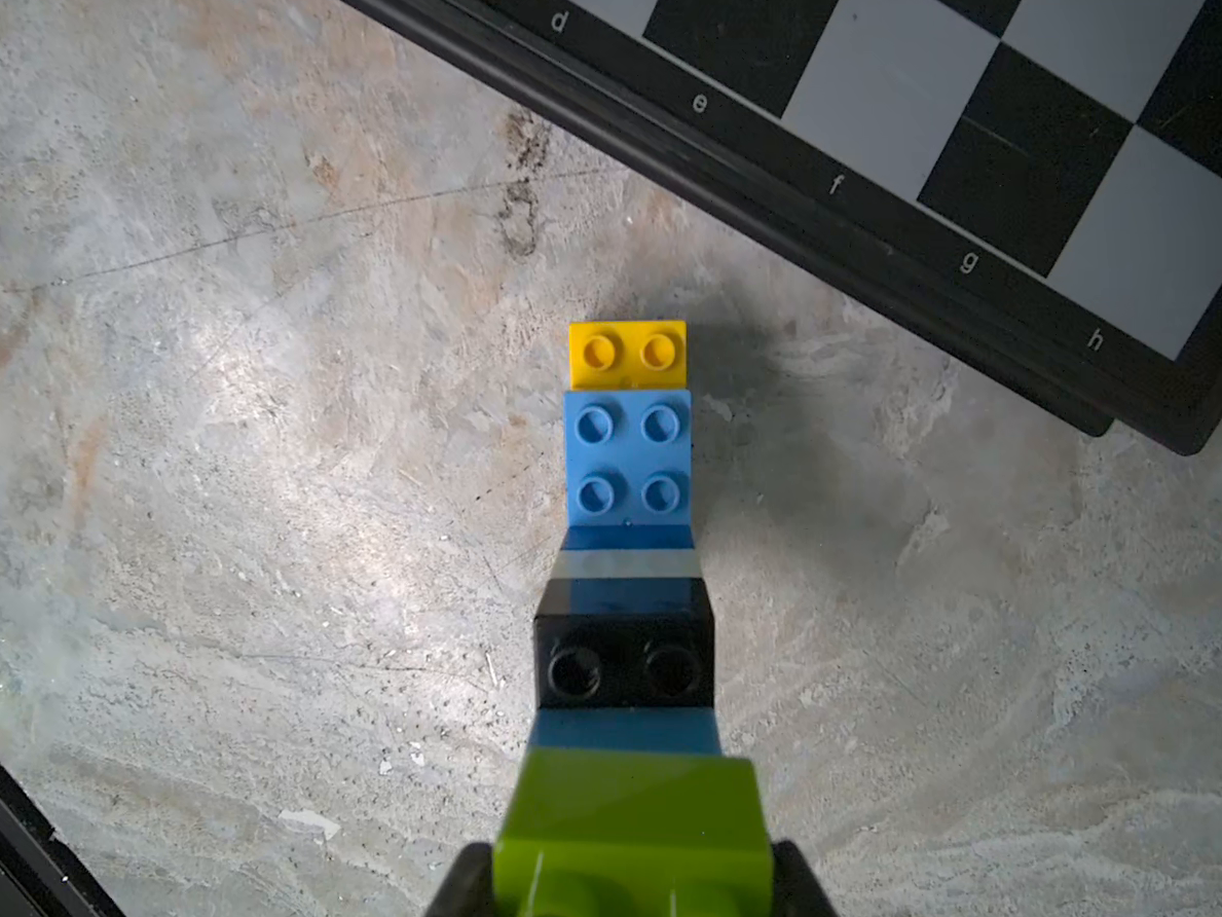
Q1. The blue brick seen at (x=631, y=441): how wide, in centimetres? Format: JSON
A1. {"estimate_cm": 2.9}

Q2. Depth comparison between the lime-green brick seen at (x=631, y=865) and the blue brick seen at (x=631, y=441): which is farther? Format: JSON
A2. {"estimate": "blue brick"}

